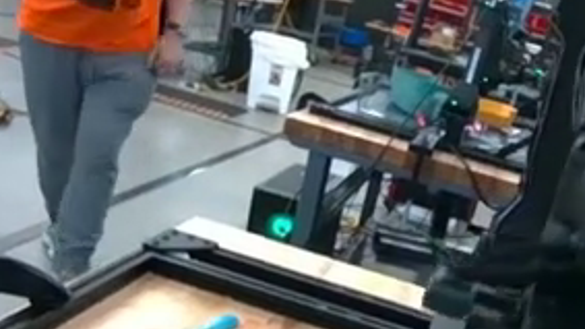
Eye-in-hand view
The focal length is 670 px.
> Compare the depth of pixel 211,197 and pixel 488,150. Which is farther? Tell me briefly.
It would be pixel 211,197.
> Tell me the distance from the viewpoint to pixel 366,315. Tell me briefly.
2.3 ft from the camera.
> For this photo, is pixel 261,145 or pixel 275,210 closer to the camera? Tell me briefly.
Pixel 275,210 is in front.
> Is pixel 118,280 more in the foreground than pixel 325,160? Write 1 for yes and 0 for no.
1
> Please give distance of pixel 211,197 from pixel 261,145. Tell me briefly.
Approximately 4.1 ft.
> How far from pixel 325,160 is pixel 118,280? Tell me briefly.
3.9 ft or so.
